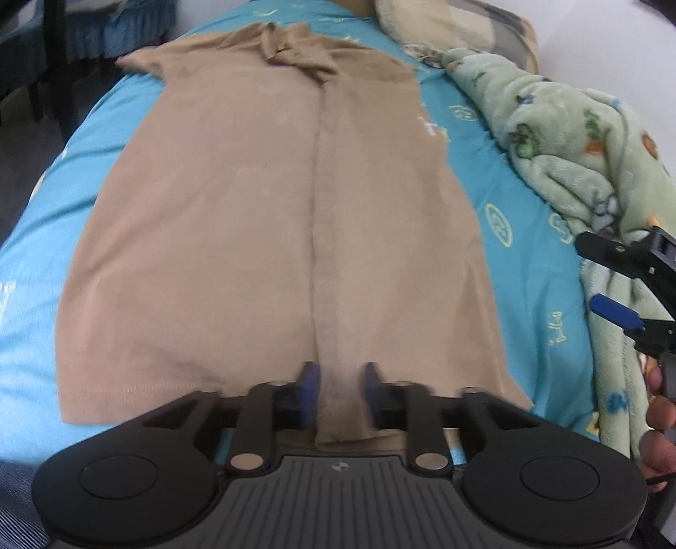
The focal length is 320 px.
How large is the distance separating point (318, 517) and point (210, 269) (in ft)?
0.628

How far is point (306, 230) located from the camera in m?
0.247

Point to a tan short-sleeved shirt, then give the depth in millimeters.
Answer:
[262, 220], 239 millimeters

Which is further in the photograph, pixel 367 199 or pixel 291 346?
pixel 367 199

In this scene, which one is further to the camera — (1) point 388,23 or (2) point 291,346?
(1) point 388,23

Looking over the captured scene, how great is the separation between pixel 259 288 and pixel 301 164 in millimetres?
137

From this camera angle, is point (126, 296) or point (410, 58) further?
point (410, 58)

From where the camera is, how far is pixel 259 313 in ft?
0.669

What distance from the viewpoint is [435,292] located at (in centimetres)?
25.3

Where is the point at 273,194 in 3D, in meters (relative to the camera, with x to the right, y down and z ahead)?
(-0.058, -0.082, 0.254)

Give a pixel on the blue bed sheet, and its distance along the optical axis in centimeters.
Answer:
(528, 270), 37.6 centimeters

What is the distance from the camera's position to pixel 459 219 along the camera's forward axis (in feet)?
1.008

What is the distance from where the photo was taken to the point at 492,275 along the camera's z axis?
0.324 meters

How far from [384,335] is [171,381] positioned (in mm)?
145

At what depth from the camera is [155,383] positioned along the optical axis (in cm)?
16.0

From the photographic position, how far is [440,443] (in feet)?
0.217

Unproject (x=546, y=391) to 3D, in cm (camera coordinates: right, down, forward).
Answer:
(22.2, 10.8, 27.8)

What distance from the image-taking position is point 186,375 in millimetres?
170

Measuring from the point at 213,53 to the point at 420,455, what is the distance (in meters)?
0.519
